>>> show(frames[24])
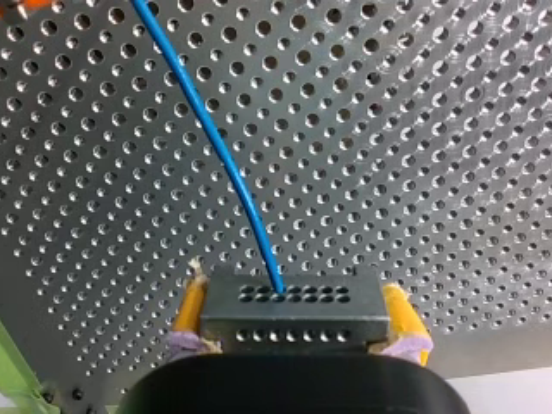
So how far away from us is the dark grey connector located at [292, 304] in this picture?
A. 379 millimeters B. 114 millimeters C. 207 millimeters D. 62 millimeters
B
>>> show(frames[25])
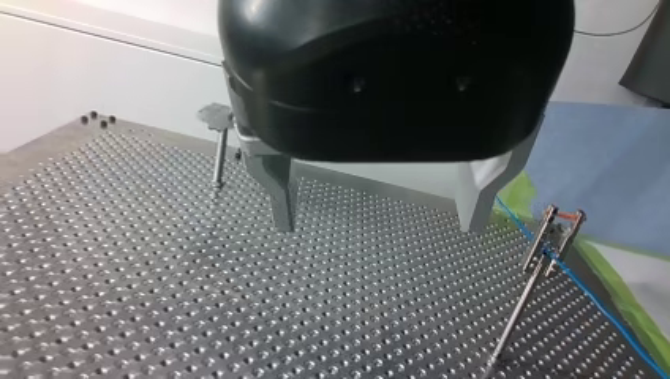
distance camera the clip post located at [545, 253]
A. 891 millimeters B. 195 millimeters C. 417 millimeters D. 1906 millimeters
C
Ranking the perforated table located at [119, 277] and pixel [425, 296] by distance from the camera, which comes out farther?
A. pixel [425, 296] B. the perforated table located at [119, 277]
A
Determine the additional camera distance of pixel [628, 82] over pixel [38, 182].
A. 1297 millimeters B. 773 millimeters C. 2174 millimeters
B
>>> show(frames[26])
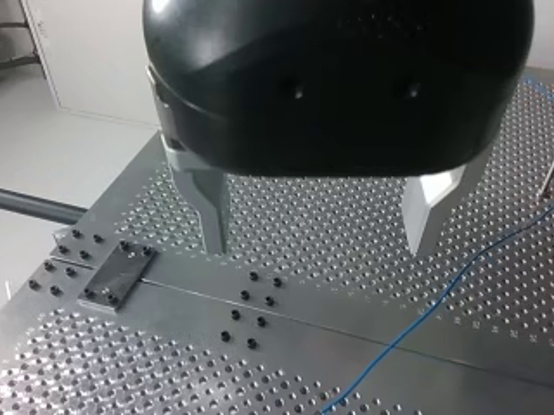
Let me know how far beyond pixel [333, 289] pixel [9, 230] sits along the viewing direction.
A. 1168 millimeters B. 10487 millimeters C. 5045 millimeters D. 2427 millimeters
A
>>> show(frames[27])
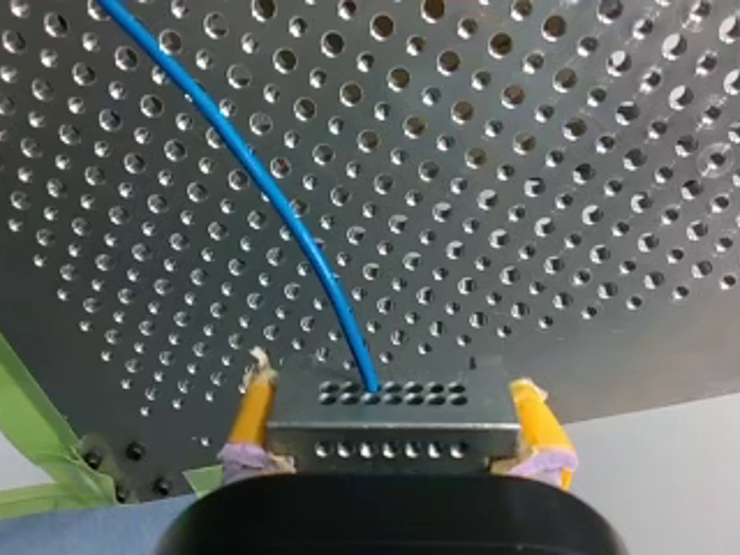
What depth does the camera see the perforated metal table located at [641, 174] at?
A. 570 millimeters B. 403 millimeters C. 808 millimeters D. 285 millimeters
D
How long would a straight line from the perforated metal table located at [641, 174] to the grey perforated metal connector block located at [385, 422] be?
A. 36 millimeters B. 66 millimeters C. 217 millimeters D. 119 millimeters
C
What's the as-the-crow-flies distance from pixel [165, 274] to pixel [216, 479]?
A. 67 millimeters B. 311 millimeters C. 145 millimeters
C
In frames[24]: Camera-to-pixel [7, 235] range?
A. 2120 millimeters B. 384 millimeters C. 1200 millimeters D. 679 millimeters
B
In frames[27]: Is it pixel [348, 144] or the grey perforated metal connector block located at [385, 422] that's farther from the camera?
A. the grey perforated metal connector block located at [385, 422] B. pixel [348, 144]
B
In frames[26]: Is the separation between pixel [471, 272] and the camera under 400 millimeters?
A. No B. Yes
A
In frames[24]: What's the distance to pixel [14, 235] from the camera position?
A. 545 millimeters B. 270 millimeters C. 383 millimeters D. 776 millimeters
C
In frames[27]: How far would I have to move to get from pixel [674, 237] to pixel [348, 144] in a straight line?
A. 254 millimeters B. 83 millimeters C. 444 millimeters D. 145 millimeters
D
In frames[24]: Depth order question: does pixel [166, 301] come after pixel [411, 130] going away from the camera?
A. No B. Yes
B
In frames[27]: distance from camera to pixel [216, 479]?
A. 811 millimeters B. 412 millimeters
B
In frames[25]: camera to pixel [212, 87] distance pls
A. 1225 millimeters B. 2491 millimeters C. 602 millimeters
A
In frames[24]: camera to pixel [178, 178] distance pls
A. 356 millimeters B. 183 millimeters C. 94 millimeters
A
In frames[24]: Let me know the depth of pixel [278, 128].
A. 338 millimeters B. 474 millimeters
A
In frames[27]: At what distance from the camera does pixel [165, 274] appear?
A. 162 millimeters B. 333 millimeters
B
